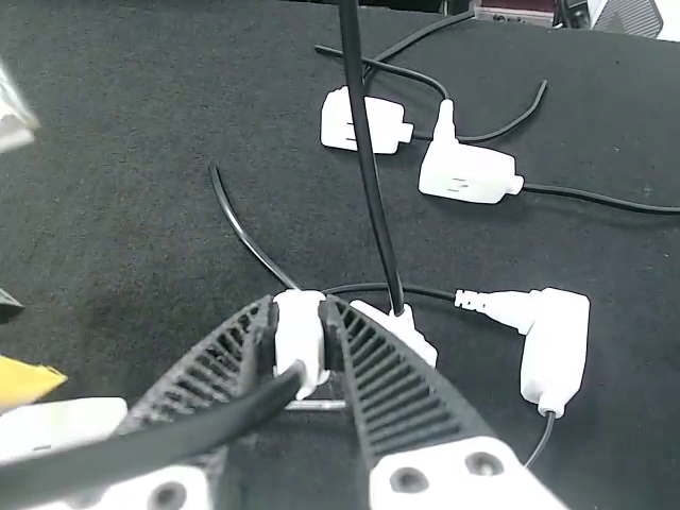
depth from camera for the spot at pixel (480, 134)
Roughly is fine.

Roughly 30cm

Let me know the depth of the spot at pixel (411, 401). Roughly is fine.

Roughly 10cm

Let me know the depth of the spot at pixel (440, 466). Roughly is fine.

Roughly 8cm

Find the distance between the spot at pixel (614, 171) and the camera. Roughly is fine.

Roughly 29cm

